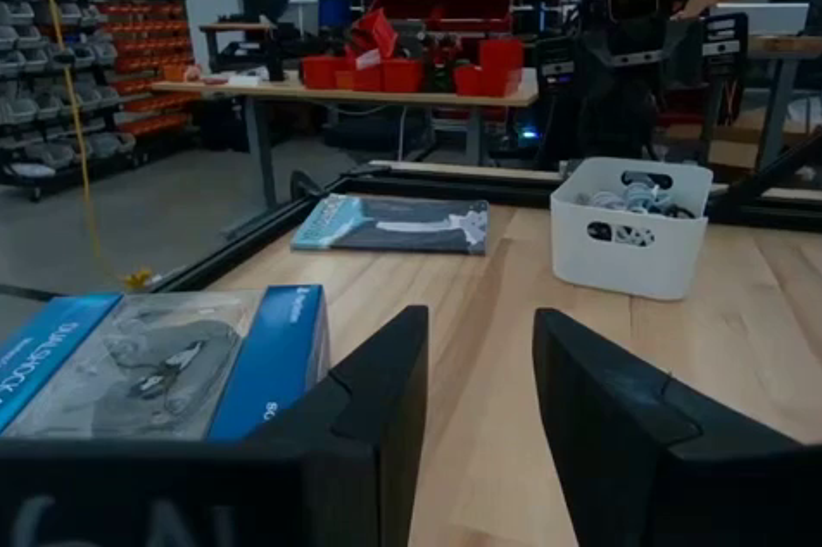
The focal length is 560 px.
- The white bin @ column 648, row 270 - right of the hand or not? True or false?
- True.
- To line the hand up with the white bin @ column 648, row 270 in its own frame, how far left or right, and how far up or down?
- Right 173mm and down 136mm.
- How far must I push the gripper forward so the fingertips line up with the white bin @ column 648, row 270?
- 358mm.
